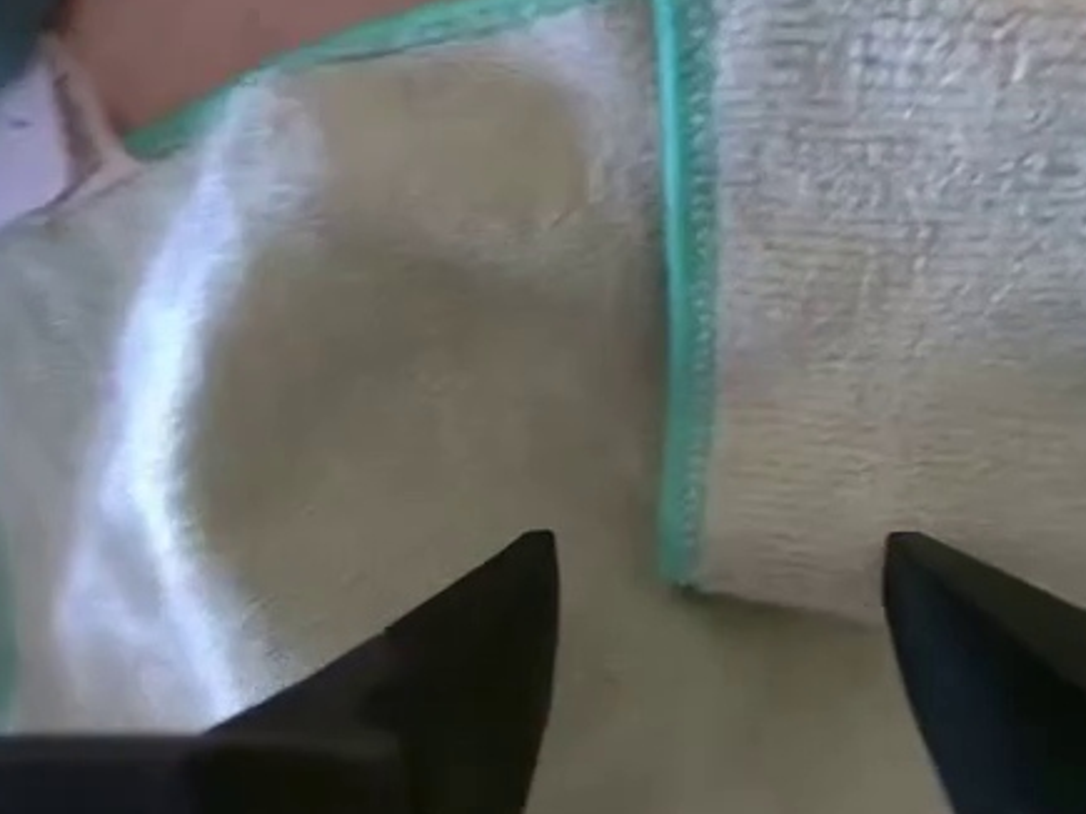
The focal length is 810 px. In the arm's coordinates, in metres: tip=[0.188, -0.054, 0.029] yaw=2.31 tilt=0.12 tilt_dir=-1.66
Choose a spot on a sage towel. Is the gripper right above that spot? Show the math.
Sage towel: at (1019, 293)
Going straight down, the gripper lands at: (726, 539)
Error right in the picture ≈ 0.034 m
Error up in the picture ≈ 0.036 m
Picture right, in the arm's axes = (cos(yaw), sin(yaw)) = (cos(2.31), sin(2.31)) = (-0.674, 0.739)
Picture up, in the arm's axes = (-sin(yaw), cos(yaw)) = (-0.739, -0.674)
Move = error right × picture right + error up × picture up = 0.034 × (-0.674, 0.739) + 0.036 × (-0.739, -0.674) = (-0.050, 0.001) m
New position = tip + move = (0.188, -0.054) + (-0.050, 0.001) = (0.138, -0.053) m
Length of the move = √((-0.050)² + 0.001²) = 0.050 m
Lined up (within 0.02 m)? 0.050 ≥ 0.02, so no
